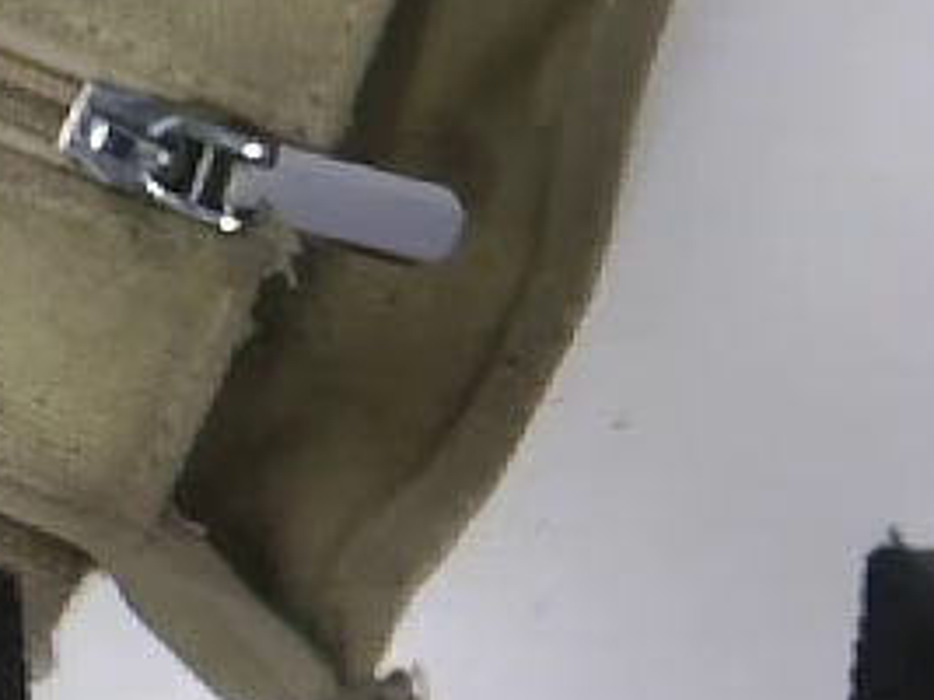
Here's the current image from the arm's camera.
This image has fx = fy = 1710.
Prompt: From where this photo was taken, how far away is the slider? In cm, please.
Response: ~18.0 centimetres

Prompt: How long is it, the slider? In cm, please.
Response: ~4.4 centimetres

